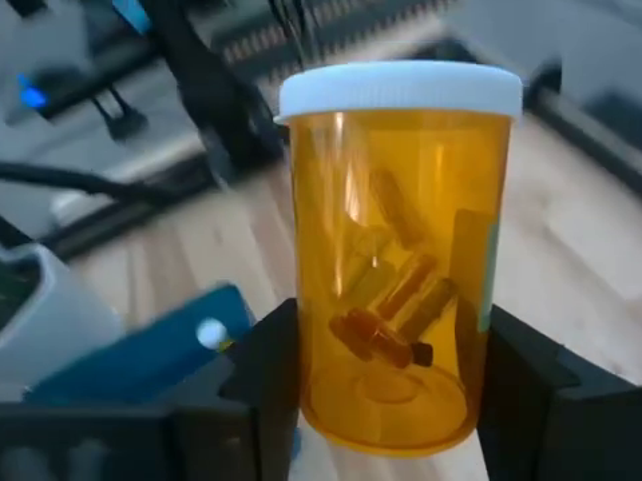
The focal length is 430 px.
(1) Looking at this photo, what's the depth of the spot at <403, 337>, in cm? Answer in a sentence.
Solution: The range from the camera to the spot at <403, 337> is 7.8 cm.
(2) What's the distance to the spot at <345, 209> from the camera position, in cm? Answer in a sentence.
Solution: The distance between the lens and the spot at <345, 209> is 7.7 cm.
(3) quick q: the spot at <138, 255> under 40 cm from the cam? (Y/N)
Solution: N
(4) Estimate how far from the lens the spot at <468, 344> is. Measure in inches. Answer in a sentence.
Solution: From the lens, the spot at <468, 344> is about 3.2 in away.
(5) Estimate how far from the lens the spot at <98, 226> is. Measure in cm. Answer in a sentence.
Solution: Measured from the camera, the spot at <98, 226> is 69.7 cm away.
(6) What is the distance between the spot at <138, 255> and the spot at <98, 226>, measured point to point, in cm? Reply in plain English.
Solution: Straight-line distance, the spot at <138, 255> to the spot at <98, 226>: 11.0 cm.
